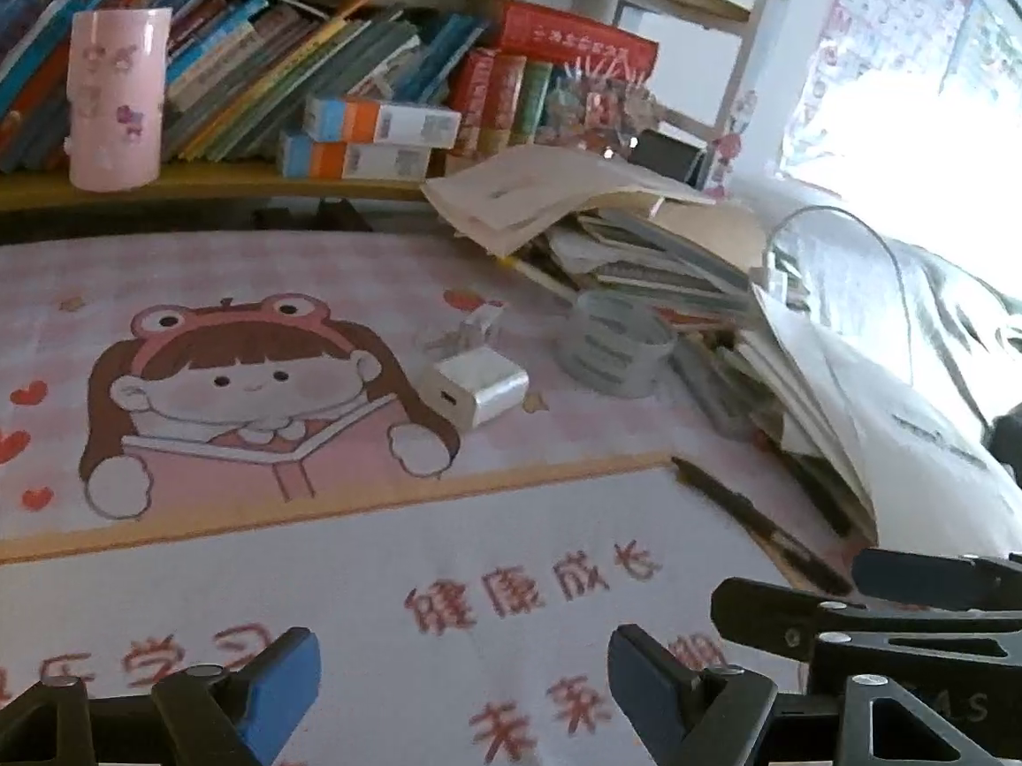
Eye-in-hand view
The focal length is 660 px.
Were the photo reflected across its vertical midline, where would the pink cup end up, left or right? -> Right
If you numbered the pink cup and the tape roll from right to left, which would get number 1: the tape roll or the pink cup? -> The tape roll
